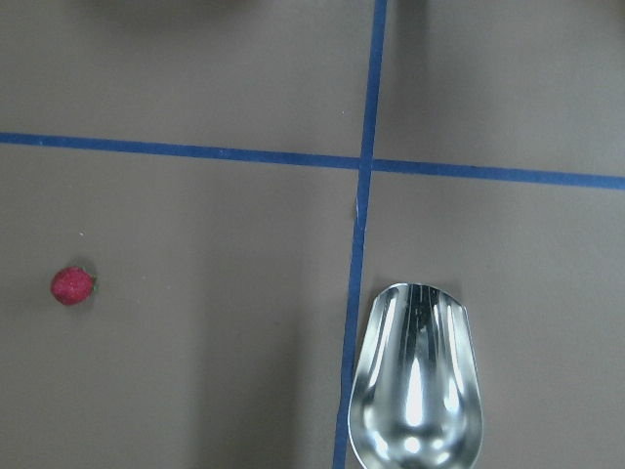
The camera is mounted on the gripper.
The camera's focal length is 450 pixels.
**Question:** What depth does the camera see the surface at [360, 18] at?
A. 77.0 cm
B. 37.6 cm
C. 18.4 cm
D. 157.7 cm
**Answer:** B.

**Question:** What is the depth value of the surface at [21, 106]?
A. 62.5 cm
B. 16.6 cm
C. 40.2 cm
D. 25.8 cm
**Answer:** C.

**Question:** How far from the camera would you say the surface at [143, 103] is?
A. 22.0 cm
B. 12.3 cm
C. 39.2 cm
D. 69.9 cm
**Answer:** C.

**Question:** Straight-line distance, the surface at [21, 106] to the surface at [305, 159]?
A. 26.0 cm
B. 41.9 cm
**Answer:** A.

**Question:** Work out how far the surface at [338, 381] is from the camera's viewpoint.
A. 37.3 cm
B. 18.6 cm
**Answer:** A.

